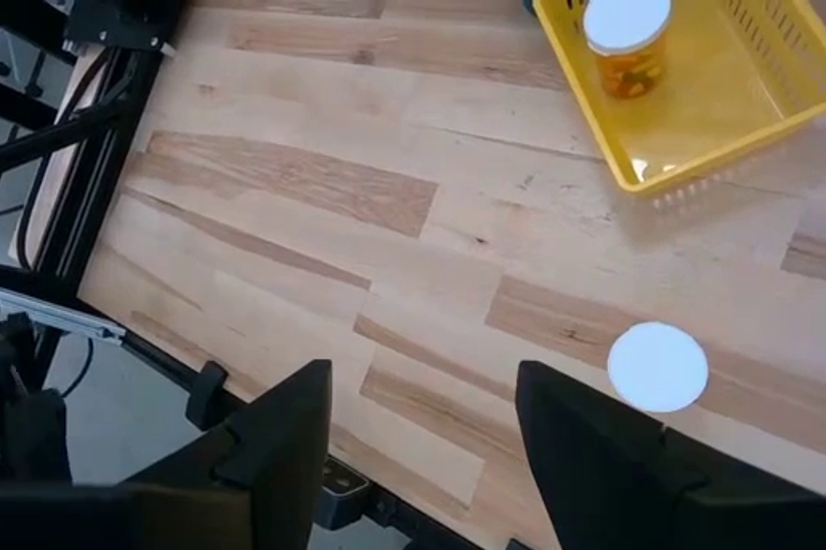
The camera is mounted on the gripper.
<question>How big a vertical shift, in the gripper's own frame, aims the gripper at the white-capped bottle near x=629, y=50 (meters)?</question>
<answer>up: 0.081</answer>
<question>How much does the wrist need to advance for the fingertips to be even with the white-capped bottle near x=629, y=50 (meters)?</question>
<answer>0.229</answer>
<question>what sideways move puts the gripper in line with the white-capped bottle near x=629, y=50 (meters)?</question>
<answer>right: 0.134</answer>
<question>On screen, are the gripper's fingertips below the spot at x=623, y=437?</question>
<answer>no</answer>
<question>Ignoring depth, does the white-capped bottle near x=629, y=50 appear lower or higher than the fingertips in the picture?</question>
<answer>higher</answer>
